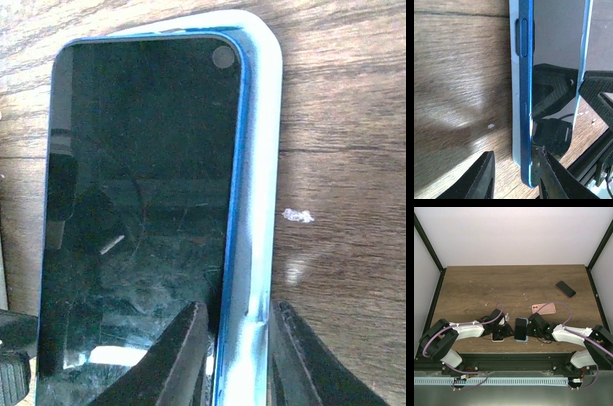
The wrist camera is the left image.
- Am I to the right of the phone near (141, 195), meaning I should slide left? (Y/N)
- Y.
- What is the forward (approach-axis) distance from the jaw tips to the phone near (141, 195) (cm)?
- 2 centimetres.
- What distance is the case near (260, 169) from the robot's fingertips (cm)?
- 4 centimetres.
